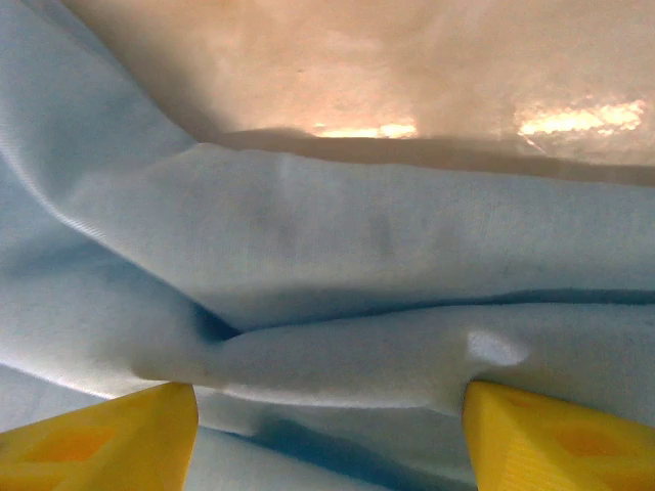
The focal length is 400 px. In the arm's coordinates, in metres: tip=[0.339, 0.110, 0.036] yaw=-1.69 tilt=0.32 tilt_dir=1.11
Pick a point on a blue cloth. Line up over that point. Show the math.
Blue cloth: pixel (338, 358)
Going straight down, the gripper lands at: (330, 401)
Gap right in the image ~ 0.002 m
Gap up in the image ~ 0.012 m
Image right, in the arm's axes = (cos(yaw), sin(yaw)) = (cos(-1.69), sin(-1.69)) = (-0.119, -0.993)
Image up, in the arm's axes = (-sin(yaw), cos(yaw)) = (0.993, -0.119)
Move = gap right * image right + gap up * image up = 0.002 * (-0.119, -0.993) + 0.012 * (0.993, -0.119) = (0.012, -0.003) m
Goal = tip + move = (0.339, 0.110) + (0.012, -0.003) = (0.351, 0.107) m
Distance to move = sqrt(0.012**2 + (-0.003)**2) = 0.012 m
Lined up already (within 0.02 m)? 0.012 < 0.02, so yes
